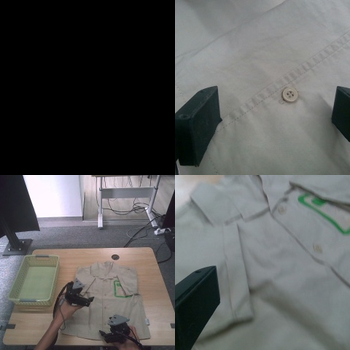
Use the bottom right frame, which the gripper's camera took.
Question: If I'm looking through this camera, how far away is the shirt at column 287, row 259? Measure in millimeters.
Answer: 212 mm or so.

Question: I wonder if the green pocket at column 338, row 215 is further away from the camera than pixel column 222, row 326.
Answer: yes

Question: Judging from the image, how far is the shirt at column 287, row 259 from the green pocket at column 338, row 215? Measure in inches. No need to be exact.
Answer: roughly 5 in

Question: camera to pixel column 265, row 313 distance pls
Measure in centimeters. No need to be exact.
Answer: Its depth is about 17 cm.

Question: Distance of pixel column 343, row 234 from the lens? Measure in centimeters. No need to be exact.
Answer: Roughly 23 cm.

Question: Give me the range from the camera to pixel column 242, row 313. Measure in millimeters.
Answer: Looks like 176 mm.

